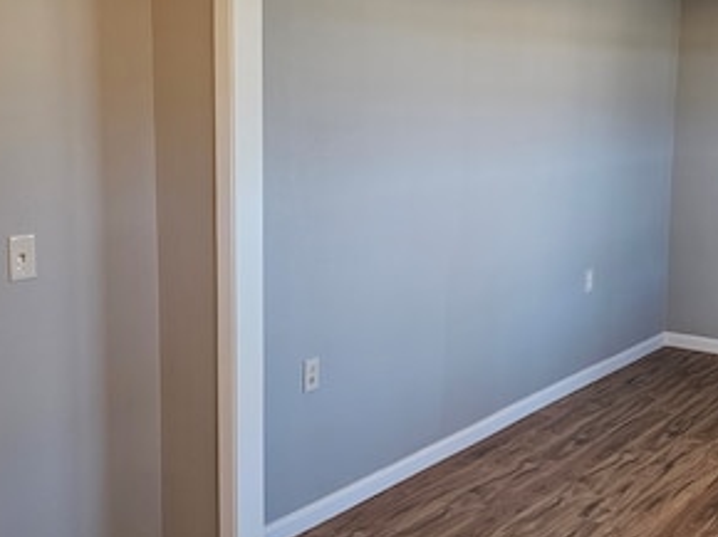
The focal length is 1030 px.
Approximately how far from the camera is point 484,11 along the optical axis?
15.1 feet

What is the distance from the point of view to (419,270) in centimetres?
437

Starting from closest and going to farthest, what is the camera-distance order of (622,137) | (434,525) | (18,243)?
(18,243)
(434,525)
(622,137)

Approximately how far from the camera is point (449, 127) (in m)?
4.44

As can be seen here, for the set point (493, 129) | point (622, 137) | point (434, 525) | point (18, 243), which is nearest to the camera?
point (18, 243)

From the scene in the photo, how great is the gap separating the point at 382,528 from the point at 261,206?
5.01 ft

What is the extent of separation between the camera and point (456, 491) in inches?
171

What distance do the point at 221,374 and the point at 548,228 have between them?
2602 mm

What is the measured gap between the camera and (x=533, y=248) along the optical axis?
5.15 metres

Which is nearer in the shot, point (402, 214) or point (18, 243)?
point (18, 243)

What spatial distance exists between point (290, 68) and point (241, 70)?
0.69 meters

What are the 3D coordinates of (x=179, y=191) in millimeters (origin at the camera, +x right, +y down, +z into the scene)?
(-541, -234, 3139)

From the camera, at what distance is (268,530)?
150 inches

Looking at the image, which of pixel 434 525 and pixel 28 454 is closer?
pixel 28 454

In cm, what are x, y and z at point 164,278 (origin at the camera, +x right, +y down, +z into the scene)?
(-60, 3, 323)

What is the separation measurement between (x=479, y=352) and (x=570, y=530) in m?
1.08

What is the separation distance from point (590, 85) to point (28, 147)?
3491mm

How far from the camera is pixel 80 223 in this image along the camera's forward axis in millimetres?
3021

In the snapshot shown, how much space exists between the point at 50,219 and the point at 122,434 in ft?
2.41

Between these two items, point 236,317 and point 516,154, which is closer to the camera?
point 236,317

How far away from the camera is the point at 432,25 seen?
4.26m

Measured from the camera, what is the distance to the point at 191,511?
3312 mm

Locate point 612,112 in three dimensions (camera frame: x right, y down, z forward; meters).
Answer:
(1.45, -0.89, 5.76)
